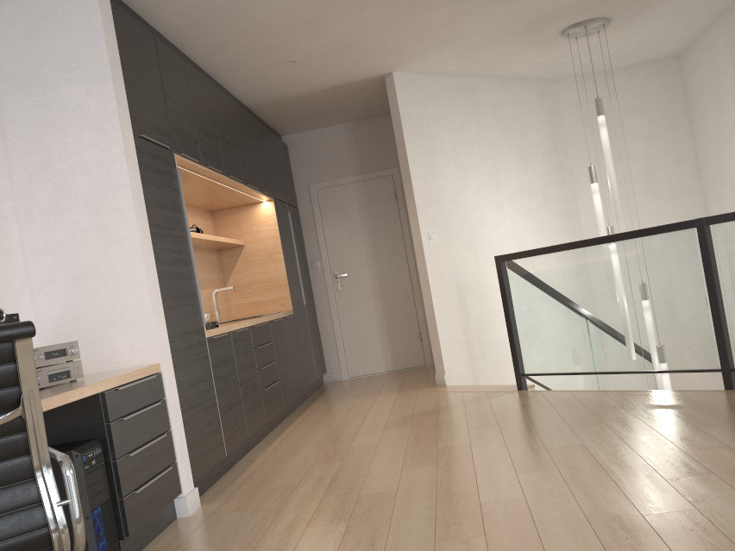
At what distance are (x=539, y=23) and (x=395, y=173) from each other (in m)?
2.56

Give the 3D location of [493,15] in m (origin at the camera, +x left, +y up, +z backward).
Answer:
(-0.89, 1.86, -5.53)

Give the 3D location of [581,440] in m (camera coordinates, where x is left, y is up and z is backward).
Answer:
(-1.07, -0.82, -3.84)

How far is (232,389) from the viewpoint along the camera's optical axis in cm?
472

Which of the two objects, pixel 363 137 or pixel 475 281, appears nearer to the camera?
pixel 475 281

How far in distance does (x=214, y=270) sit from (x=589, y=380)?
3.33 metres

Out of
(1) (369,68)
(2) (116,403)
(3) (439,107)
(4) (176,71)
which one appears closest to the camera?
(2) (116,403)

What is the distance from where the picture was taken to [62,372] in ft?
10.6

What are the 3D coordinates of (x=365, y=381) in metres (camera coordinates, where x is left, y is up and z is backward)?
(0.02, -1.08, -7.73)

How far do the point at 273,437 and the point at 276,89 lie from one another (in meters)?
2.89

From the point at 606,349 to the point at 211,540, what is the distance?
9.75 feet

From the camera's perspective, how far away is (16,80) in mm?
3715

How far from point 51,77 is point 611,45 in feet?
16.6

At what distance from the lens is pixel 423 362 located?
8099 mm

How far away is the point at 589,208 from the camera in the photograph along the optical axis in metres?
7.92

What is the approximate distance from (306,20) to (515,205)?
3132 mm

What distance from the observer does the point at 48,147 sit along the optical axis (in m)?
3.70

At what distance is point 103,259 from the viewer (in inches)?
145

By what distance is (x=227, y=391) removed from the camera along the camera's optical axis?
461cm

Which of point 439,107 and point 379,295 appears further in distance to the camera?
point 379,295

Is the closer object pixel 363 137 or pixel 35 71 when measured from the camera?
pixel 35 71

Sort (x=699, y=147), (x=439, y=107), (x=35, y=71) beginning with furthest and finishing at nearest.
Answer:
(x=699, y=147), (x=439, y=107), (x=35, y=71)

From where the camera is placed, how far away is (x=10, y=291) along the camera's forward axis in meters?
3.55
